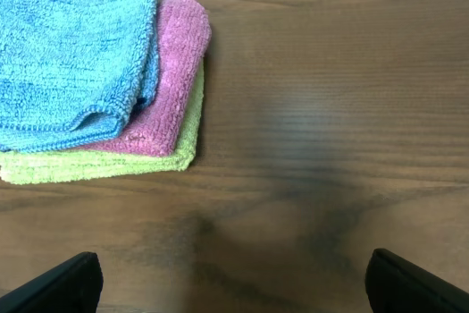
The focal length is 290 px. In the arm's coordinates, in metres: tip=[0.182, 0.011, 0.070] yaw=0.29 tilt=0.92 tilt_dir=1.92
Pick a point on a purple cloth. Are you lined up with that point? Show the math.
Purple cloth: pixel (149, 135)
Where the gripper would land, going straight down: (236, 282)
Error right in the image ≈ -0.049 m
Error up in the image ≈ 0.076 m
Image right, in the arm's axes = (cos(yaw), sin(yaw)) = (cos(0.29), sin(0.29)) = (0.958, 0.286)
Image up, in the arm's axes = (-sin(yaw), cos(yaw)) = (-0.286, 0.958)
Move = error right × image right + error up × image up = -0.049 × (0.958, 0.286) + 0.076 × (-0.286, 0.958) = (-0.069, 0.059) m
Target = tip + move = (0.182, 0.011) + (-0.069, 0.059) = (0.113, 0.070) m
Length of the move = √((-0.069)² + 0.059²) = 0.091 m
Lined up (within 0.02 m)? 0.091 ≥ 0.02, so no
